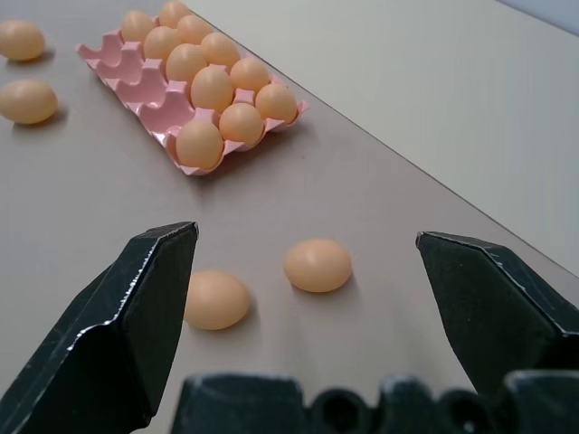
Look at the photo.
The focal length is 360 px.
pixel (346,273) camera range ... 21.8 centimeters.
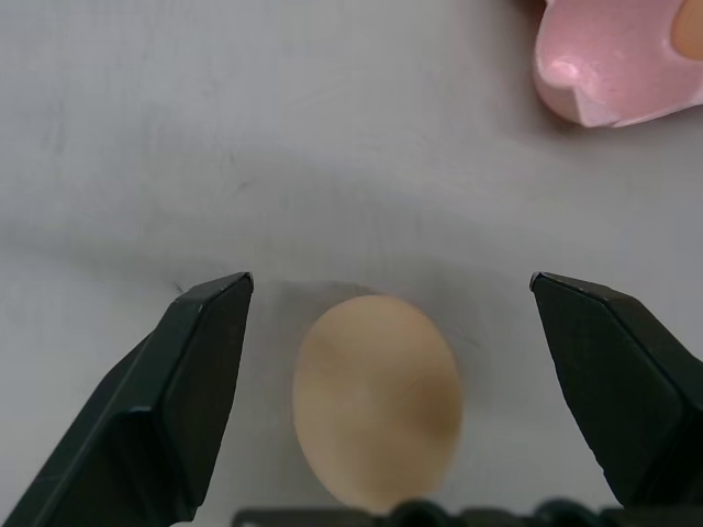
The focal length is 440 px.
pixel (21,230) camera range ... 10.7 centimeters.
